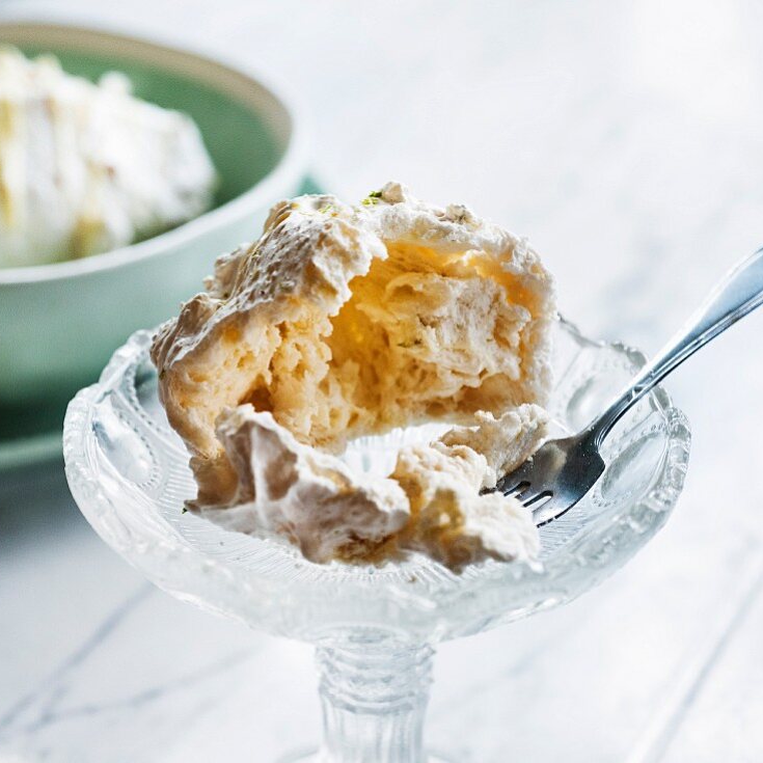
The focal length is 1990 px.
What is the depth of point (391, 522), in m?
0.39
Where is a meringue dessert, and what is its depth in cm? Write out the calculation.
Position in the image: (364, 375)
Edges: (162, 402), (545, 361)
Span in the image = √((545 - 162)² + (402 - 361)²) = 385 px
Real span ≈ 8.0 cm
Distance from the camera = focal length · real span / span in the image = 1990 · 8.0 / 385 = 41.4 cm
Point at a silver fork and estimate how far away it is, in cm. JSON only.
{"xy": [583, 447], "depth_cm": 43.1}
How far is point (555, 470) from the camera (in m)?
0.43
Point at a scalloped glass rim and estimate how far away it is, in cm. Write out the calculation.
Position in the image: (347, 594)
Edges: (86, 516), (671, 508)
Span in the image = √((671 - 86)² + (516 - 508)²) = 585 px
Real span ≈ 12.0 cm
Distance from the camera = focal length · real span / span in the image = 1990 · 12.0 / 585 = 40.8 cm
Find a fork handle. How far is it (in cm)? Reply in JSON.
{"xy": [712, 320], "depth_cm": 44.3}
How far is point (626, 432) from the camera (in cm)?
43.8
